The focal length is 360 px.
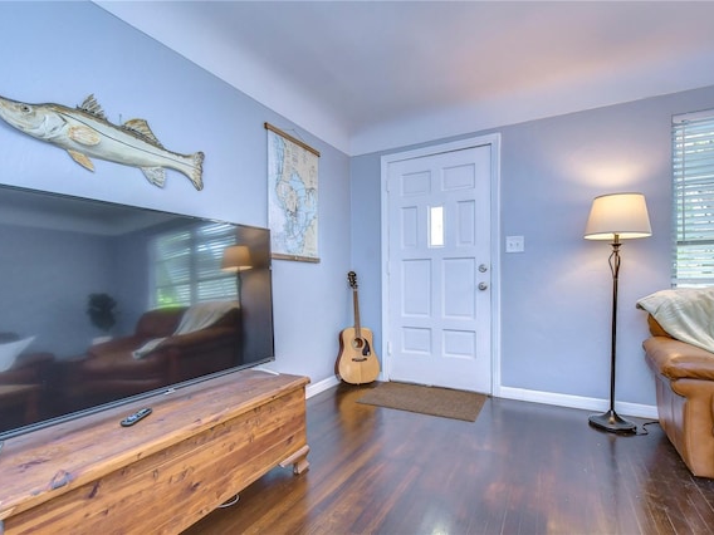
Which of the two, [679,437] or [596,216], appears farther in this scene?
[596,216]

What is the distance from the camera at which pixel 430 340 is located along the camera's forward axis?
3132 millimetres

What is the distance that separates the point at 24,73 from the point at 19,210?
0.66 metres

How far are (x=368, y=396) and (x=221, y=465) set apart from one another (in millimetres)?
1637

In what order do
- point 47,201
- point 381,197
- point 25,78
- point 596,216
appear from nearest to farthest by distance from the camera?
point 47,201, point 25,78, point 596,216, point 381,197

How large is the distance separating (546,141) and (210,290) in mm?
2576

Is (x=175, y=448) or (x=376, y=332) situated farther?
(x=376, y=332)

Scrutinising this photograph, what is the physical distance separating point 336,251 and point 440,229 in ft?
3.06

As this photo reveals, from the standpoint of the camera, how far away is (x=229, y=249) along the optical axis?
1726mm

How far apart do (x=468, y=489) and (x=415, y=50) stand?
2.41 m

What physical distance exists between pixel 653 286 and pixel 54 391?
125 inches

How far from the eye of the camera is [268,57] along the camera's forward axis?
227 centimetres

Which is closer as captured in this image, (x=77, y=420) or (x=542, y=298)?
(x=77, y=420)

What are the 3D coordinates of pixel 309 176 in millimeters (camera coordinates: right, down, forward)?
(-377, -726, 2882)

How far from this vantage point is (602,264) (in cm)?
254

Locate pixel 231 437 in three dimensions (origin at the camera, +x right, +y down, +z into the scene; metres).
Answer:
(-0.49, 0.67, 1.42)

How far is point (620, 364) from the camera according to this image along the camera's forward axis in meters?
2.49

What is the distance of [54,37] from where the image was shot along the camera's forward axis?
141cm

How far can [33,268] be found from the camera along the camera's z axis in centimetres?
108

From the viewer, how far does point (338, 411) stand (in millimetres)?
2559

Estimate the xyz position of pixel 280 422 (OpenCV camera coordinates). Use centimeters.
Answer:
(-35, 72, 167)

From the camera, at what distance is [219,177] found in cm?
212

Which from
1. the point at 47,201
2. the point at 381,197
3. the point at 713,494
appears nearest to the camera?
the point at 47,201
